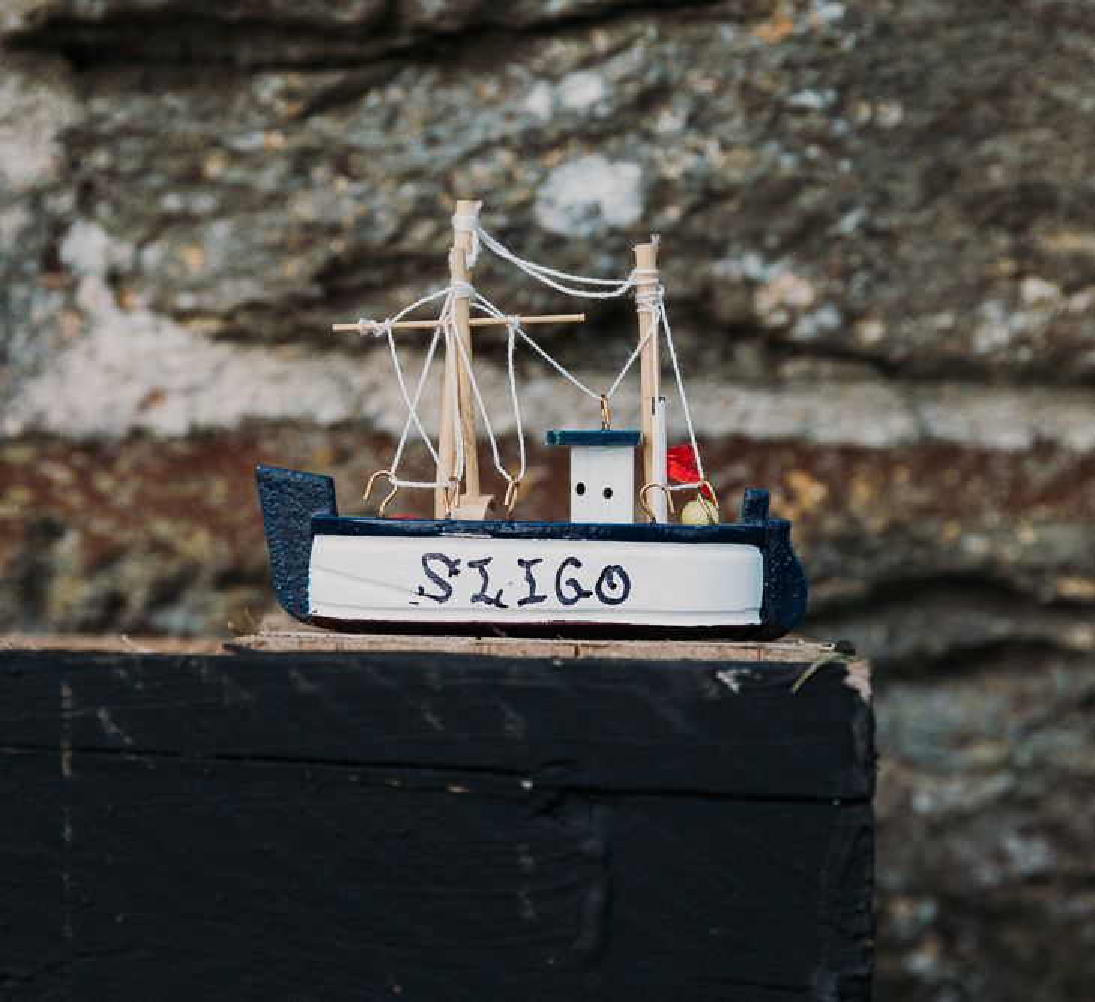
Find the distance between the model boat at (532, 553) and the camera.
377 mm
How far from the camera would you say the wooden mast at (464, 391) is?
411 mm
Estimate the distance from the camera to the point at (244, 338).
527 mm
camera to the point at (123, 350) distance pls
527 mm
